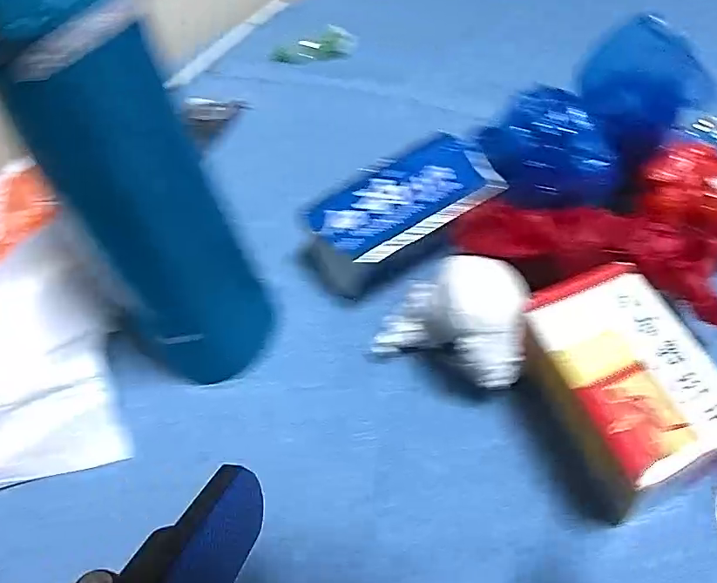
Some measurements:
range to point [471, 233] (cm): 24.8
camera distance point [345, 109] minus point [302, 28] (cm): -14.1
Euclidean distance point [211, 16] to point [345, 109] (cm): 38.4
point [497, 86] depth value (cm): 38.0
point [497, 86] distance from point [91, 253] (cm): 31.3
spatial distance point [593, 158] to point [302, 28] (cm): 42.0
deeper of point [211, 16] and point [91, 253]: point [211, 16]
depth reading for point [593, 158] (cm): 22.3
